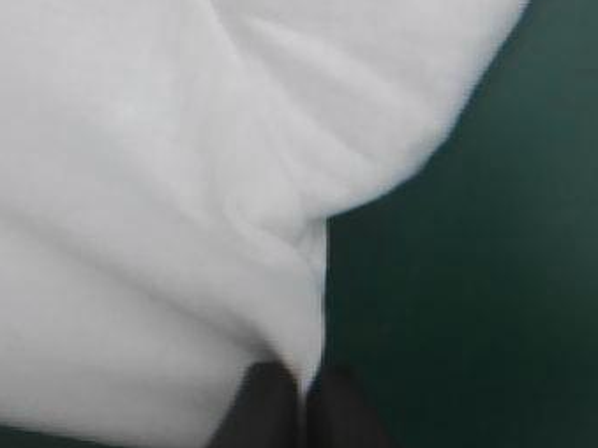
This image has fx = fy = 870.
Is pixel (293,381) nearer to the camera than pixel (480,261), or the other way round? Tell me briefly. It's pixel (293,381).
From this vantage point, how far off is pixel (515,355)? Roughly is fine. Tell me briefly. Roughly 17cm.
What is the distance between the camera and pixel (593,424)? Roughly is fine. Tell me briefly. Its depth is about 17cm.
